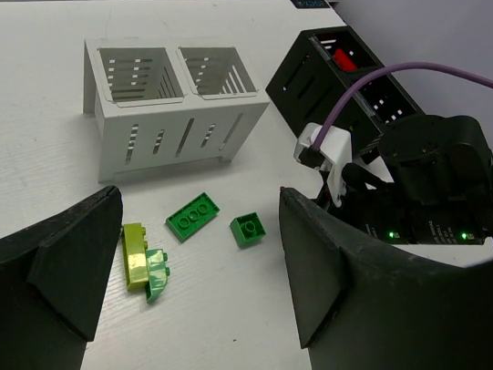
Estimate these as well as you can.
How far does the arm still need to advance before the fingertips are even with the white box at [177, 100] in inches? Leave out the unit.
7.7
Side offset from my fingertips to the yellow-green lego at [134, 246] in inches? Leave out the unit. Count right as positive.
-3.0
how much to nudge the hand left or right for the white box
Use inches. Leave out the unit. Use signs: + is right.
-1.3
fingertips to the yellow-green lego at [134, 246], forward component along the approach axis only in inches? Leave out the unit.
3.2
